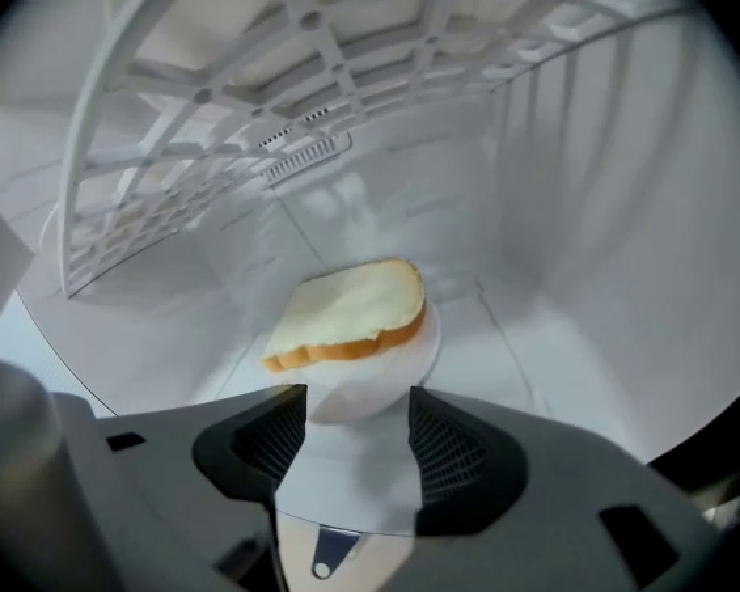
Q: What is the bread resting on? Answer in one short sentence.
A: The bread is on a white plate.
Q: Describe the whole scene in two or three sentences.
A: A gripper with two black-padded fingers is reaching into a white compartment that looks like the inside of a fridge or freezer. A piece of white bread with a brown crust sits on a white plate inside. A white grid-like rack is above it.
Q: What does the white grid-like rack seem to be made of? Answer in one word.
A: Plastic
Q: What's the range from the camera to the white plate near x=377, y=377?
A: Close to 14 centimeters.
